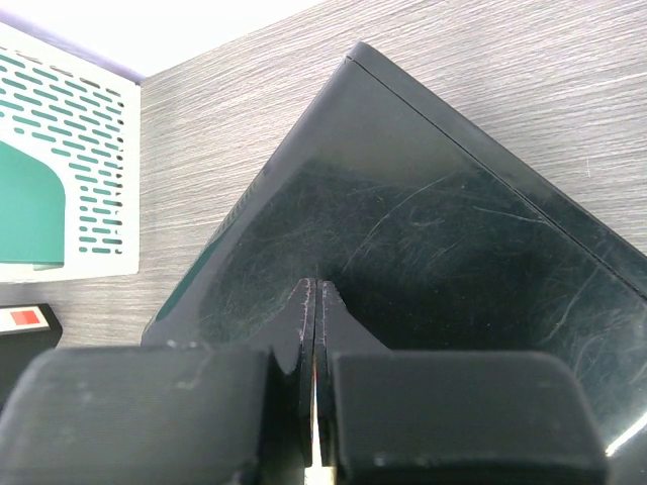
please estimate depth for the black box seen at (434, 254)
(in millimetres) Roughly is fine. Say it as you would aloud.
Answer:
one hundred thirty-two millimetres
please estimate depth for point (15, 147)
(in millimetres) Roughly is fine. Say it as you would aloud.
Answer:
four hundred six millimetres
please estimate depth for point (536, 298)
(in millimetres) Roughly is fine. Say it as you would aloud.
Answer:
one hundred fifteen millimetres
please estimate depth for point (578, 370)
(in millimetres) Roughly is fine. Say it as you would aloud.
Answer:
one hundred nine millimetres
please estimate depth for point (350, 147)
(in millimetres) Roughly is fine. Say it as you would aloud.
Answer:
one hundred fifty-three millimetres
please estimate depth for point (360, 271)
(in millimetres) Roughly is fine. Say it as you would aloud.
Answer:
one hundred forty-five millimetres
